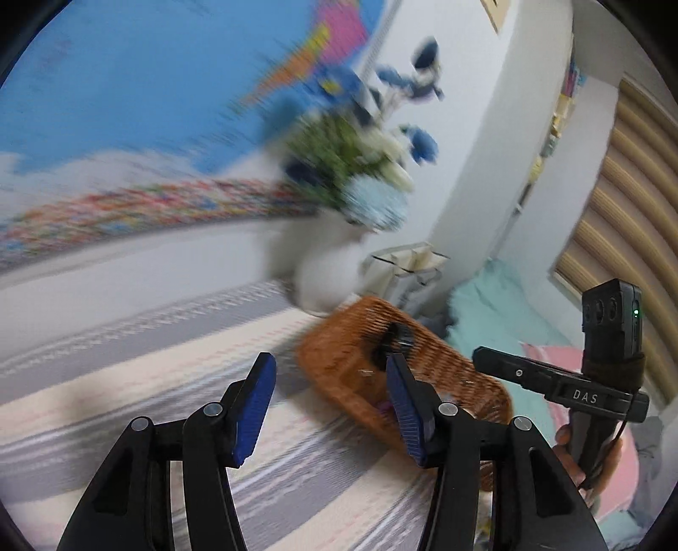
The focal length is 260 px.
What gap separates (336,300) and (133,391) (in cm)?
30.4

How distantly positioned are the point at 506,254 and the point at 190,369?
1473 mm

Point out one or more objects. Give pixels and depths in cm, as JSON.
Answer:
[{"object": "watch", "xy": [392, 343], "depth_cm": 34.1}, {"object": "tray", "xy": [339, 339], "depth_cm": 34.7}]

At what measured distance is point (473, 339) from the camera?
44.3 centimetres

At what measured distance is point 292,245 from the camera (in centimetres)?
42.8

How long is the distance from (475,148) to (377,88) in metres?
0.573

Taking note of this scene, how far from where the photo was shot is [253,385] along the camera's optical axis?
91mm

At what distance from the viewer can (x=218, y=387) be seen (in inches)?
10.45

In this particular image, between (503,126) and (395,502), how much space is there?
0.953m

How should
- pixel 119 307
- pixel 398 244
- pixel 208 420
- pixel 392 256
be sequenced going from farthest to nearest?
pixel 398 244
pixel 392 256
pixel 119 307
pixel 208 420

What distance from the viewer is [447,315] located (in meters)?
0.520

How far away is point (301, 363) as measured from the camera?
0.844 feet

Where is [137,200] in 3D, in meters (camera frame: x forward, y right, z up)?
(0.207, -0.207, 0.094)

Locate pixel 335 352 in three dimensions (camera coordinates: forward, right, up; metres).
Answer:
(0.345, 0.003, -0.084)

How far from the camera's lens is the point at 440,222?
32.10 inches

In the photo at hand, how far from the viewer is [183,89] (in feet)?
0.541

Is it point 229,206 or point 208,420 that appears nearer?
point 208,420

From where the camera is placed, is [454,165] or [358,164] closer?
[358,164]
